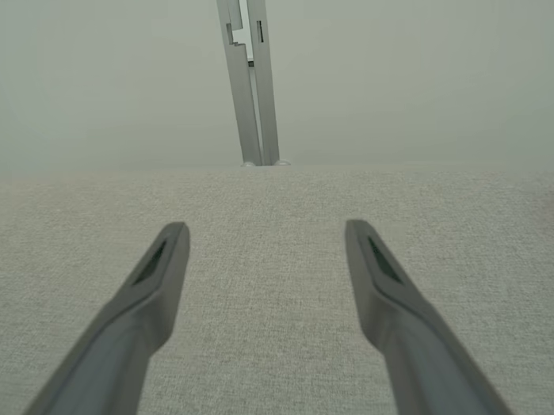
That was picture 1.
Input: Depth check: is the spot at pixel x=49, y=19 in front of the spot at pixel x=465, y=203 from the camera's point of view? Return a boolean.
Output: false
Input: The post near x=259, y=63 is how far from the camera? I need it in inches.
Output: It's about 27.8 inches away.
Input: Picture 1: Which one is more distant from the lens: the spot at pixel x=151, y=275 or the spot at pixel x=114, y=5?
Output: The more distant is the spot at pixel x=114, y=5.
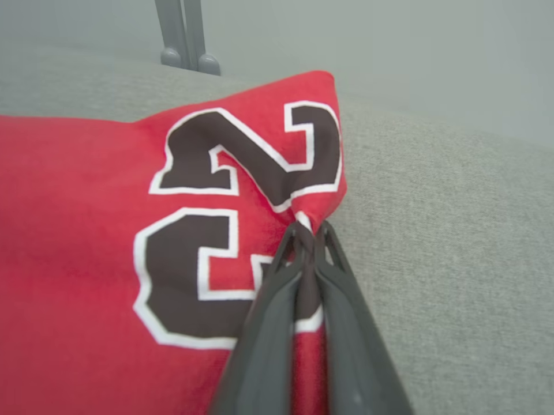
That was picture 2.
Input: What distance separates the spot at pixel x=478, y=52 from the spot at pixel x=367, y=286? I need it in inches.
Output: Around 19.8 inches, point to point.
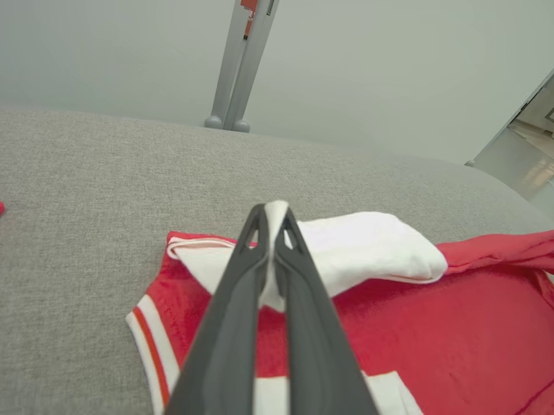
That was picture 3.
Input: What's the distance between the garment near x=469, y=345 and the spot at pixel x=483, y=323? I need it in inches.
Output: approx 1.4 inches
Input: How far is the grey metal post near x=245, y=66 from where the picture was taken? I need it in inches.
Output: Its depth is about 22.9 inches.
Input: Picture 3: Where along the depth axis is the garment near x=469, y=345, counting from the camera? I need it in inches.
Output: It's 8.8 inches away.
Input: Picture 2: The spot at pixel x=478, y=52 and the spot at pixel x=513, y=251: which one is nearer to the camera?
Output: It's the spot at pixel x=513, y=251.
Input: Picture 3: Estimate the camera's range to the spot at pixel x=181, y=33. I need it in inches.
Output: Approximately 19.6 inches.
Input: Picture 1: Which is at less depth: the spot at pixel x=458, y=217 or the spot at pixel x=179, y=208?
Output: The spot at pixel x=458, y=217, I think.
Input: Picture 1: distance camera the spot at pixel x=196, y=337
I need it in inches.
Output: 9.7 inches or so.
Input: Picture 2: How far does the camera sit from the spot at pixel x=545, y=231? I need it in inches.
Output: It's roughly 6.8 inches from the lens.
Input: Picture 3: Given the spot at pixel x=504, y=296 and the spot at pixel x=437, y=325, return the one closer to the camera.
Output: The closer one is the spot at pixel x=437, y=325.
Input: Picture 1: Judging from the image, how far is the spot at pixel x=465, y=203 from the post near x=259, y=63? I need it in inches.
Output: Around 18.8 inches, point to point.
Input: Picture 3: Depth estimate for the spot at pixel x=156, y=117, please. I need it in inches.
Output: Somewhere near 23.3 inches.
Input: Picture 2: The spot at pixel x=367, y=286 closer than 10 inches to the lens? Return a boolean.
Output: true
